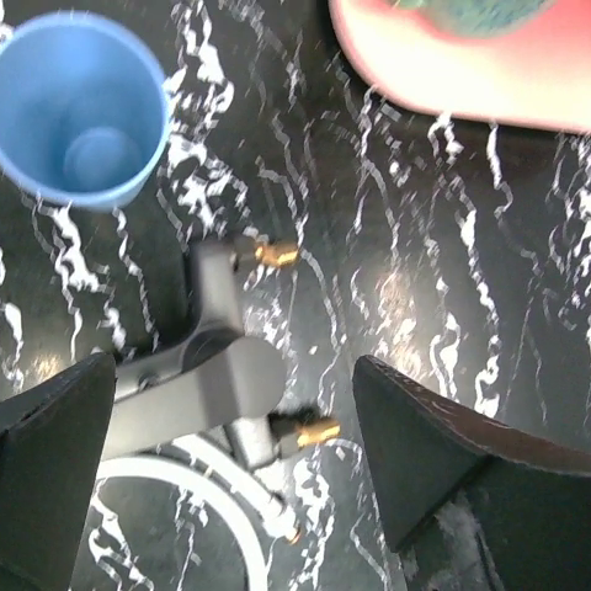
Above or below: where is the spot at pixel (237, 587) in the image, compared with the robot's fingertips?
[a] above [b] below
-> [b] below
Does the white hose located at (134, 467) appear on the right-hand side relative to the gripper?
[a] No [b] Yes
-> [a] No
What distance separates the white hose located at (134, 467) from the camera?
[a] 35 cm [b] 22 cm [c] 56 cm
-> [a] 35 cm
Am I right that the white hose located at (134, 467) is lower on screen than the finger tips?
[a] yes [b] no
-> [a] yes
